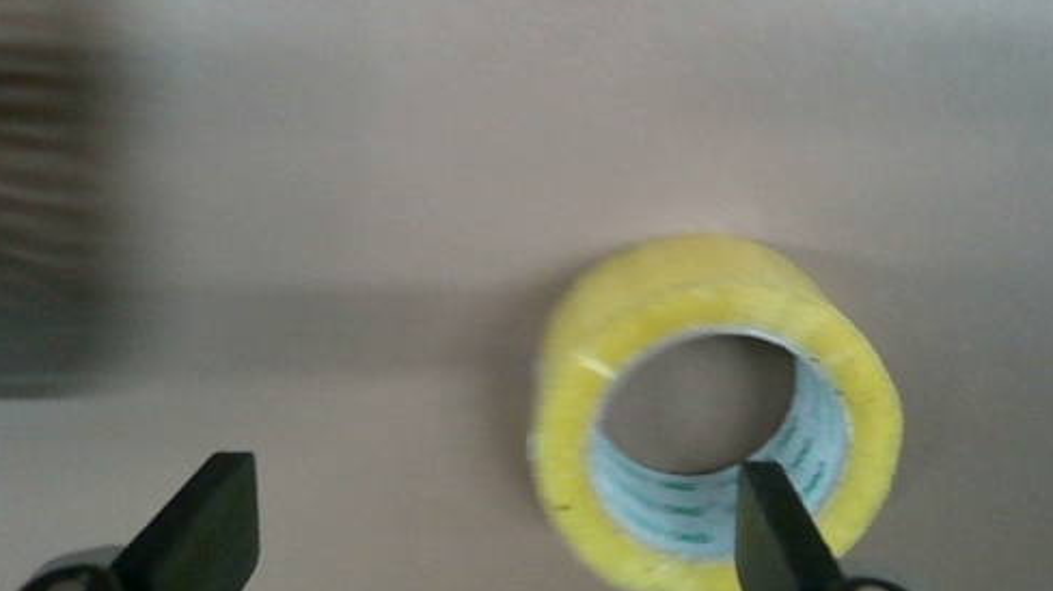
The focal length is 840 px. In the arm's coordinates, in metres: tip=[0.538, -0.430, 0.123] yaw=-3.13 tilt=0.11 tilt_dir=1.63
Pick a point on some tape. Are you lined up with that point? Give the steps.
Tape: pixel (657, 531)
Going straight down, the gripper lands at: (519, 297)
Gap right in the image ≈ 0.044 m
Gap up in the image ≈ -0.069 m
Image right, in the arm's axes = (cos(yaw), sin(yaw)) = (cos(-3.13), sin(-3.13)) = (-1.000, -0.012)
Image up, in the arm's axes = (-sin(yaw), cos(yaw)) = (0.012, -1.000)
Move = gap right · image right + gap up · image up = 0.044 · (-1.000, -0.012) + (-0.069) · (0.012, -1.000) = (-0.045, 0.068) m
New position = tip + move = (0.538, -0.430) + (-0.045, 0.068) = (0.493, -0.362) m
Length of the move = √((-0.045)² + 0.068²) = 0.082 m
Lined up (within 0.02 m)? 0.082 ≥ 0.02, so no
